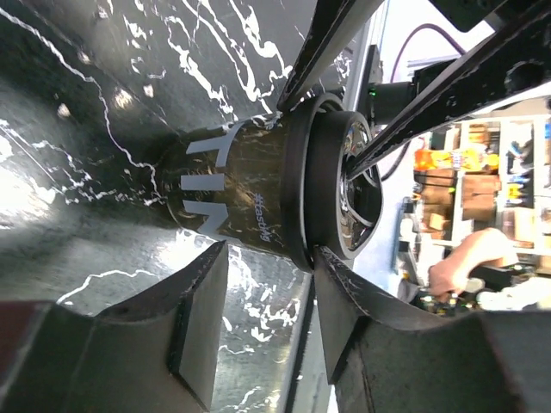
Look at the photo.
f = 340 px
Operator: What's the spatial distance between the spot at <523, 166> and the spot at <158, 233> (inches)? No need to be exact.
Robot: approximately 158 inches
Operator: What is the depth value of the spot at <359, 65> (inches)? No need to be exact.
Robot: approximately 20 inches
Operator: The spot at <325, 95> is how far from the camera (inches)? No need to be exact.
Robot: approximately 6 inches
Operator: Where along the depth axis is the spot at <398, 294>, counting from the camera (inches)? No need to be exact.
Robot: approximately 42 inches
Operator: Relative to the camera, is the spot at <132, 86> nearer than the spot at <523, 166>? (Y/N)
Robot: Y
